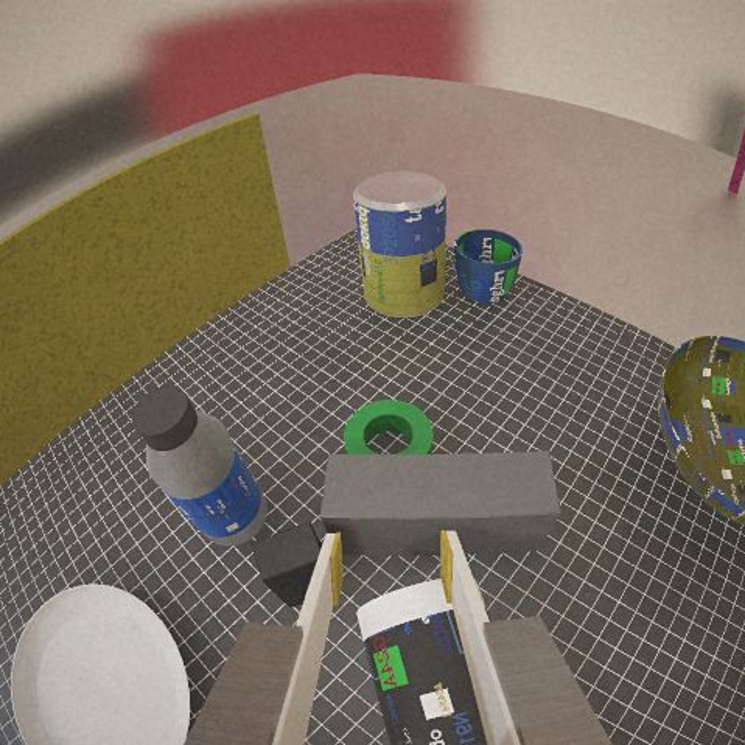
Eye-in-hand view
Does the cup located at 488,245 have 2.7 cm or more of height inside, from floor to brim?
yes

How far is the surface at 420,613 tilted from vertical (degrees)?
86

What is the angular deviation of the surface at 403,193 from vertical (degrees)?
90

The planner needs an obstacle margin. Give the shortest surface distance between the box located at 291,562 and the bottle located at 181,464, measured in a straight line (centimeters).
3.2

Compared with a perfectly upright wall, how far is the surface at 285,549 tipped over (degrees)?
90

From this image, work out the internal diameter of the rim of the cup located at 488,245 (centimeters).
5.7

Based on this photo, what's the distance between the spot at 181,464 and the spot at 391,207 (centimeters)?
22.4

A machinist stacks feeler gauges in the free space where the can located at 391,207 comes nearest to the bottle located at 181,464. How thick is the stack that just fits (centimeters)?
18.4

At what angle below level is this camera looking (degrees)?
47

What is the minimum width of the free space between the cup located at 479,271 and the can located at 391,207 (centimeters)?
0.9

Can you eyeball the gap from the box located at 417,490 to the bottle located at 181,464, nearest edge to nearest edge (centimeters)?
4.8

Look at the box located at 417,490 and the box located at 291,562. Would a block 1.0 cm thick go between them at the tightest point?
no

